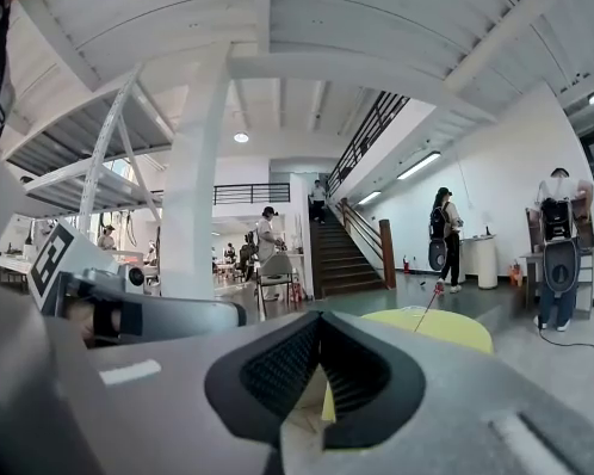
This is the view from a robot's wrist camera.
How far away does the table at 451,332 sit from the point where this was shot? Answer in a sentence.
Answer: The camera is 1.7 feet from the table at 451,332.
What's the camera's distance to the spot at pixel 307,61? Tell me briefly.
Answer: Close to 3.6 feet.
Depth to the spot at pixel 395,65, please. Tell me briefly.
Answer: About 3.7 feet.
